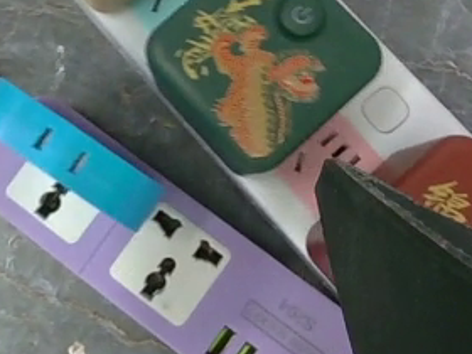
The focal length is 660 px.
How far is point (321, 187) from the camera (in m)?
0.148
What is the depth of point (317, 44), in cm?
19.8
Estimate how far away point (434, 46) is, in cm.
28.4
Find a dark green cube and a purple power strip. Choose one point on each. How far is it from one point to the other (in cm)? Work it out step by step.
Dark green cube: pixel (262, 56), depth ≈ 19.9 cm
Purple power strip: pixel (228, 305), depth ≈ 24.0 cm
Offset in the image plane ≈ 8.9 cm
Depth offset = 24.0 − 19.9 = 4.1 cm
Distance = √(offset in the image plane² + depth offset²) = √(8.9² + 4.1²) = 9.8 cm
